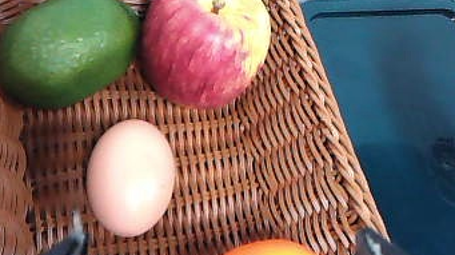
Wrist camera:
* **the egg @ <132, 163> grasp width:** 4.3 centimeters
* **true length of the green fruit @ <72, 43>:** 7.7 centimeters
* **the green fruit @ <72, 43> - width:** 5.2 centimeters
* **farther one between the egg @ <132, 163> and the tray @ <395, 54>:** the tray
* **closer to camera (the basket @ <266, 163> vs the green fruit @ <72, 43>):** the green fruit
